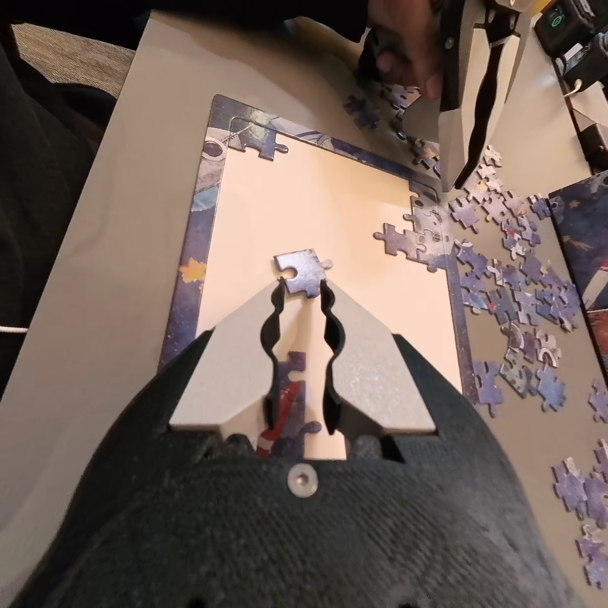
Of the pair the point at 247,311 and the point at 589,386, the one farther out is the point at 589,386.
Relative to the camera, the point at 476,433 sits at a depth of 6.2 centimeters.
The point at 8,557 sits 9.3 centimeters from the camera.
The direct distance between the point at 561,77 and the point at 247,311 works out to 73.9 centimeters.
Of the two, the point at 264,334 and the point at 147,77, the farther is the point at 147,77.
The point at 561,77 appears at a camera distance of 46.5 centimeters.
